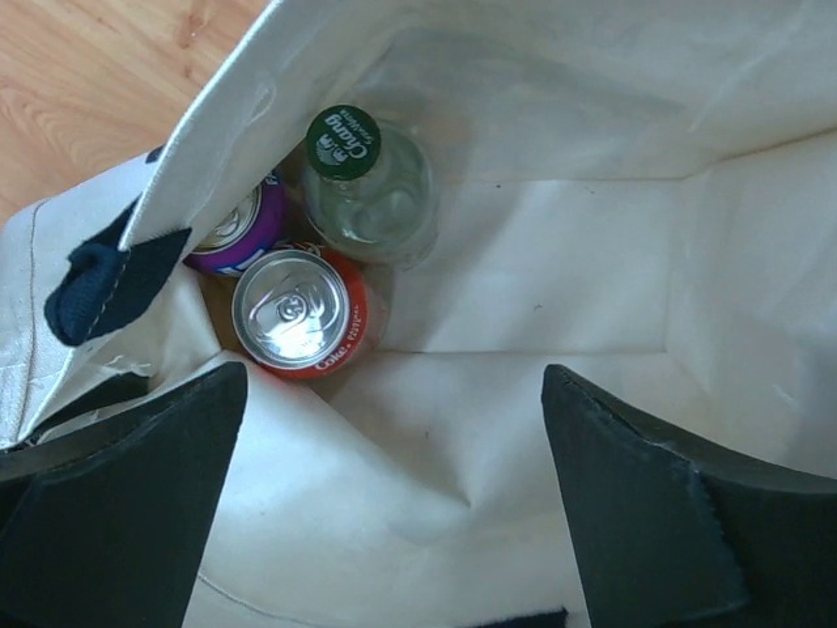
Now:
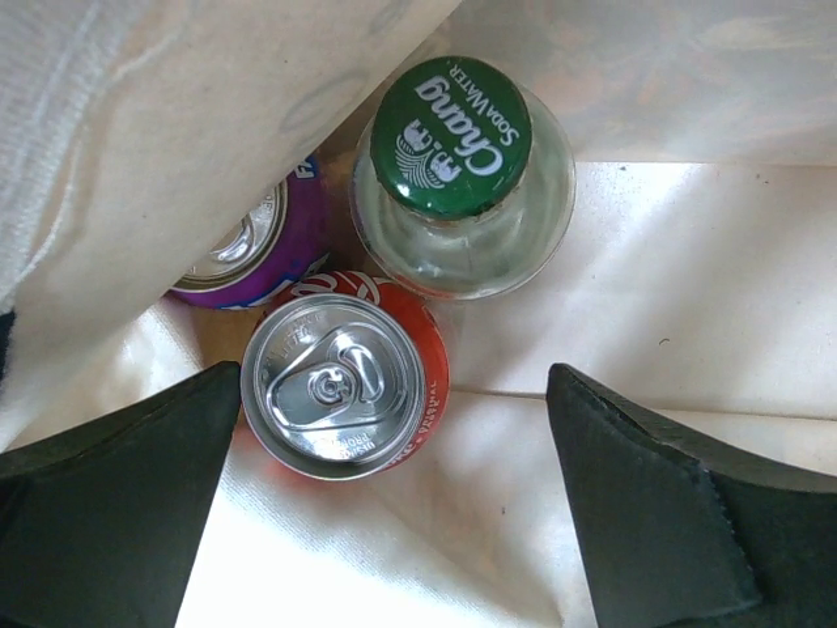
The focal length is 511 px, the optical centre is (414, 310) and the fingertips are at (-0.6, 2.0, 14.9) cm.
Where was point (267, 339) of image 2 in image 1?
[249, 283]
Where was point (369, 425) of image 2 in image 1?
[315, 333]
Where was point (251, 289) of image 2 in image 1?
[237, 254]
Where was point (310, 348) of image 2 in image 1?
[276, 286]
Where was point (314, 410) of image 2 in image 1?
[279, 324]
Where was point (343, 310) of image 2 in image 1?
[297, 261]
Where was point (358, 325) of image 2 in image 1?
[307, 270]
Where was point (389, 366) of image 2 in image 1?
[326, 294]
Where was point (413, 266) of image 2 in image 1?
[339, 229]
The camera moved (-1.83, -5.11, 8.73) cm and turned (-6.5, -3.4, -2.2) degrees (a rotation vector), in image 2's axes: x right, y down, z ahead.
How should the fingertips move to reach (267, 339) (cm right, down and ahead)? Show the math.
Match in image 1: (249, 283)
Lens distortion: small
Without the rotation = (249, 283) rotated by (6.5, 3.4, 2.2) degrees = (282, 219)
Parallax in y = 219 - 339 = -120 px
Pixels from centre = 219 - 310 = -91 px
Depth = (focal length * move down - pixels from centre * move ahead) / parallax = (511 * (-5.11) - (-91) * 8.73) / (-120) = (-2611.21 - (-794.43)) / (-120) = -1816.78 / (-120) = 15.1 cm
Right of the camera = (x - centre x) * depth / focal length = (267 - 414) * 15.1 / 511 = -4.3 cm
Down from the camera = (y - centre y) * depth / focal length = (339 - 310) * 15.1 / 511 = 0.9 cm
Offset = (right, down, depth) - fingertips = (-4.3, 0.9, 15.1) - (-0.6, 2.0, 14.9) = (-3.7, -1.1, 0.2) cm
Is that point where the fingertips would close? maybe
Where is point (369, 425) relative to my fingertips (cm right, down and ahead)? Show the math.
Match in image 1: (315, 333)
Lens distortion: small
Without the rotation = (315, 333) rotated by (6.5, 3.4, 2.2) degrees = (346, 272)
Parallax in y = 272 - 425 = -153 px
Pixels from centre = 272 - 310 = -38 px
Depth = (focal length * move down - pixels from centre * move ahead) / parallax = (511 * (-5.11) - (-38) * 8.73) / (-153) = (-2611.21 - (-331.74)) / (-153) = -2279.47 / (-153) = 14.9 cm
Right of the camera = (x - centre x) * depth / focal length = (369 - 414) * 14.9 / 511 = -1.3 cm
Down from the camera = (y - centre y) * depth / focal length = (425 - 310) * 14.9 / 511 = 3.4 cm
Offset = (right, down, depth) - fingertips = (-1.3, 3.4, 14.9) - (-0.6, 2.0, 14.9) = (-0.7, 1.4, 0.0) cm
Is that point where the fingertips would close? yes
